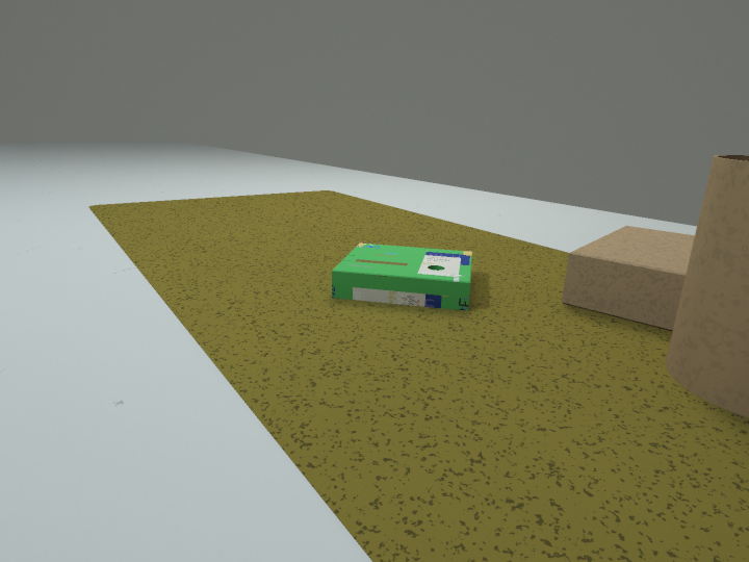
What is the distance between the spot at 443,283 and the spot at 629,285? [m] 0.08 meters
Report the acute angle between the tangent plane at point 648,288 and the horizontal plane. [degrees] 90°
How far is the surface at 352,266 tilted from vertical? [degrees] 89°
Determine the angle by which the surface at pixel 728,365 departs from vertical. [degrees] 0°
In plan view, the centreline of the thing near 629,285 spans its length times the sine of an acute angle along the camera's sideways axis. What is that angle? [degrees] 40°
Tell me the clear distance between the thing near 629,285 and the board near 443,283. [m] 0.04 meters
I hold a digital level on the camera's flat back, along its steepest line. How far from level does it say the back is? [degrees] 72°
